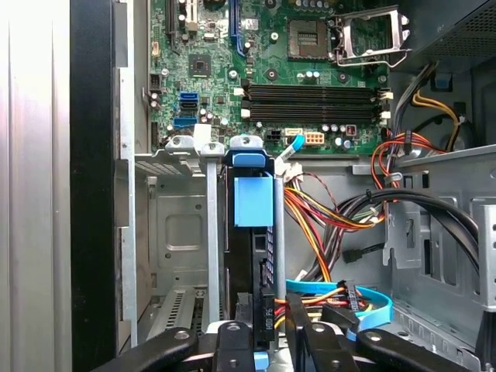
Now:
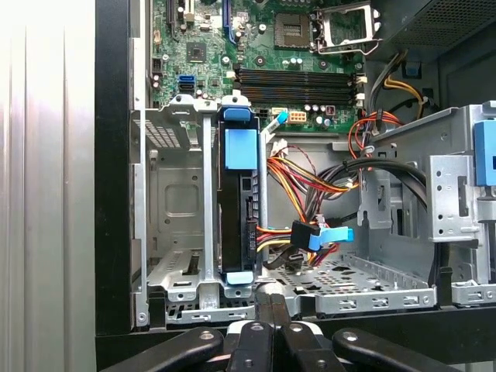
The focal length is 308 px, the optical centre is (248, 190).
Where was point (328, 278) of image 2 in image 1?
hidden
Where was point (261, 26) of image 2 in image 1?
[273, 35]
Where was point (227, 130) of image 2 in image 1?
[236, 179]
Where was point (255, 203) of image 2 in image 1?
[270, 265]
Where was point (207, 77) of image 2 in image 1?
[212, 93]
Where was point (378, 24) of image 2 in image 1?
[407, 32]
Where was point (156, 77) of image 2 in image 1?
[154, 96]
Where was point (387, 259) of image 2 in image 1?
[415, 300]
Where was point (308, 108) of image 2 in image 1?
[325, 128]
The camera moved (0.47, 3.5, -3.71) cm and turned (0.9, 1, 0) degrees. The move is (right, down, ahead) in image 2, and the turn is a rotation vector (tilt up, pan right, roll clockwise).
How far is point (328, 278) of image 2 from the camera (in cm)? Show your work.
In image 1: hidden, so can't triangulate
Depth ≈ 27.7 cm
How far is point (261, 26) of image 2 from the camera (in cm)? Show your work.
In image 1: (273, 35)
Lens distortion: small
With the camera's turn undone = (273, 35) rotated by (-0.9, -1, 0) degrees = (267, 41)
Shift in y = 41 − 26 = 15 px
Pixels from centre = 41 − 190 = -149 px
Depth = (focal length × move down − pixels from centre × move ahead) / shift = (308 × 3.5 − (-149) × (-3.71)) / 15 = (1078 − 552.79) / 15 = 525.21 / 15 = 35.0 cm
